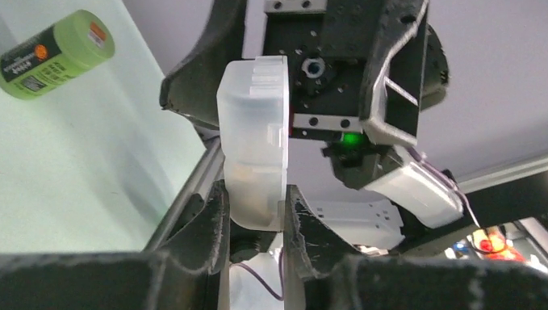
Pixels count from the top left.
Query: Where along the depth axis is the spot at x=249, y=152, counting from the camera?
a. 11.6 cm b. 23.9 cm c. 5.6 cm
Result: a.
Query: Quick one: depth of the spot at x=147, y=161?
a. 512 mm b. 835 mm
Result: a.
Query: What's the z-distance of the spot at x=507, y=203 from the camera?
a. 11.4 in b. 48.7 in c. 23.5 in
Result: b.
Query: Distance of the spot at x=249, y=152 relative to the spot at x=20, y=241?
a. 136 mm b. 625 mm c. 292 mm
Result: c.
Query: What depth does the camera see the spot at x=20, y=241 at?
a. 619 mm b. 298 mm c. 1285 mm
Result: b.
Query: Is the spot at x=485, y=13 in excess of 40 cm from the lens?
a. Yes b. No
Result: a.
